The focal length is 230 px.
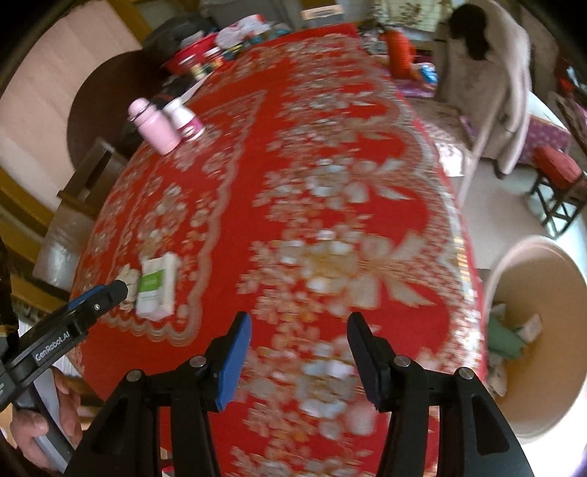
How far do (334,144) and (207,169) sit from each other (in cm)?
20.4

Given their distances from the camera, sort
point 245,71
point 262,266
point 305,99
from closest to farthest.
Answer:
point 262,266
point 305,99
point 245,71

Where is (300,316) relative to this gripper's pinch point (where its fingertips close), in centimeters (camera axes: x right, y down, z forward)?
(0.3, 0.9, 5.4)

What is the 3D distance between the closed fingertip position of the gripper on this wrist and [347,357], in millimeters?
60

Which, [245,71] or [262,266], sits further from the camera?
[245,71]

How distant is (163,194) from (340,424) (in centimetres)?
42.8

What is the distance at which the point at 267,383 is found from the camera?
0.167 metres

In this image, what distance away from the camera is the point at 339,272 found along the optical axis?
189mm

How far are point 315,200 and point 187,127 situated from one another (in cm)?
37.0

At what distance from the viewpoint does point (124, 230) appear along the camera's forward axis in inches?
14.24

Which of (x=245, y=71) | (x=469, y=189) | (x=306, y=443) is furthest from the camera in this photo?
(x=469, y=189)

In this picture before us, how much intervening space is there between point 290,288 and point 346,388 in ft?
0.316

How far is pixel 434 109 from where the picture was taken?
0.619 meters

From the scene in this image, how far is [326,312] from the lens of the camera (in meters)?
0.178

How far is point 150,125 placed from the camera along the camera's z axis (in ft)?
1.189

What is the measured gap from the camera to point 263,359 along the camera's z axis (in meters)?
0.177

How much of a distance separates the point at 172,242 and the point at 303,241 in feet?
0.623

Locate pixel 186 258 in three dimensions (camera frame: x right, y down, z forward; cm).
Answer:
(-13.3, -0.3, 25.5)

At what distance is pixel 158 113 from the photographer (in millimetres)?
363

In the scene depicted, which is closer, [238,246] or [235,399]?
[235,399]

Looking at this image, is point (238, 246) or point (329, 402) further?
point (238, 246)

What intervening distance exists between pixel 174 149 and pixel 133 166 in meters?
0.242

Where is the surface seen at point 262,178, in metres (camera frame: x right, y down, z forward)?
(-0.041, -0.104, 0.271)

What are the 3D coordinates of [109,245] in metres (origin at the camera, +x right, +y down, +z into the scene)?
(-0.399, -0.033, 0.367)

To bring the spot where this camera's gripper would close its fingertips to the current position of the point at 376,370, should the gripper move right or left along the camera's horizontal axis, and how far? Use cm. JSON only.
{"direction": "right", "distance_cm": 2.9}

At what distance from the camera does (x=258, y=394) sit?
0.540ft

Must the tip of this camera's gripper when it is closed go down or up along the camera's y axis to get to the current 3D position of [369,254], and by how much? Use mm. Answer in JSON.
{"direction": "up", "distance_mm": 42}
